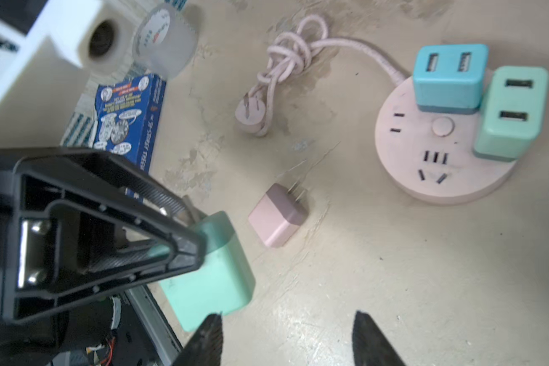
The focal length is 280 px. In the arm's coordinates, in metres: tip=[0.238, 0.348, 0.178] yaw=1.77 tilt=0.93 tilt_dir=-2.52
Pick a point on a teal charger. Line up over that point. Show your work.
Teal charger: pixel (512, 107)
Going straight down, the gripper lands at: (383, 304)
Error right in the picture ≈ 0.096 m
Error up in the picture ≈ 0.099 m
Picture right, in the arm's axes = (cos(yaw), sin(yaw)) = (cos(1.77), sin(1.77)) = (-0.198, 0.980)
Picture up, in the arm's axes = (-sin(yaw), cos(yaw)) = (-0.980, -0.198)
Move = error right × picture right + error up × picture up = 0.096 × (-0.198, 0.980) + 0.099 × (-0.980, -0.198) = (-0.116, 0.074) m
New position = tip + move = (0.238, 0.348) + (-0.116, 0.074) = (0.122, 0.422) m
Length of the move = √((-0.116)² + 0.074²) = 0.138 m
Lined up before the move (within 0.02 m)? 0.138 ≥ 0.02, so no
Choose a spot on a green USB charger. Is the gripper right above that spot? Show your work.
Green USB charger: pixel (215, 289)
Going straight down, the gripper lands at: (383, 304)
Error right in the picture ≈ -0.054 m
Error up in the picture ≈ 0.013 m
Picture right, in the arm's axes = (cos(yaw), sin(yaw)) = (cos(1.77), sin(1.77)) = (-0.198, 0.980)
Picture up, in the arm's axes = (-sin(yaw), cos(yaw)) = (-0.980, -0.198)
Move = error right × picture right + error up × picture up = -0.054 × (-0.198, 0.980) + 0.013 × (-0.980, -0.198) = (-0.002, -0.055) m
New position = tip + move = (0.238, 0.348) + (-0.002, -0.055) = (0.236, 0.293) m
Length of the move = √((-0.002)² + (-0.055)²) = 0.055 m
Lined up (within 0.02 m)? 0.055 ≥ 0.02, so no
